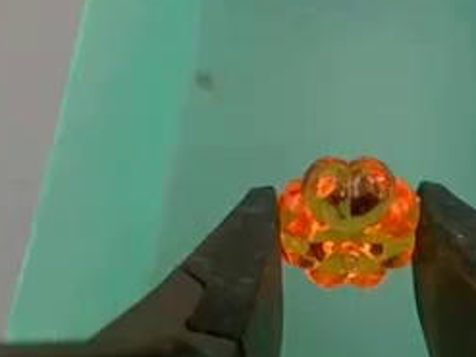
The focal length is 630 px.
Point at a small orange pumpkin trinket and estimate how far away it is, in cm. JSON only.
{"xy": [345, 222], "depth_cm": 10.2}
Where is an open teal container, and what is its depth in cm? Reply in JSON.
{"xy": [324, 26], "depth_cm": 23.2}
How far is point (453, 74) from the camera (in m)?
0.219
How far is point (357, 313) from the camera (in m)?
0.200
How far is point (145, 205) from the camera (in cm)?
21.9
